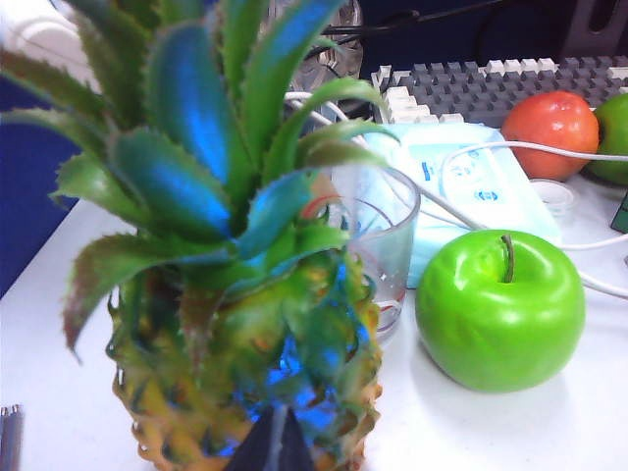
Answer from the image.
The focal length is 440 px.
<question>Distance between the surface at x=438, y=117 and the surface at x=7, y=427 please</question>
<answer>39.3cm</answer>
<question>Find which of the surface at x=436, y=44 and the surface at x=438, y=117 lies farther from the camera.</question>
<answer>the surface at x=436, y=44</answer>
<question>Guess how far the surface at x=510, y=130 is from the lens.</question>
<answer>36.1cm</answer>
<question>Camera distance of the surface at x=439, y=25?</question>
<answer>50.1cm</answer>
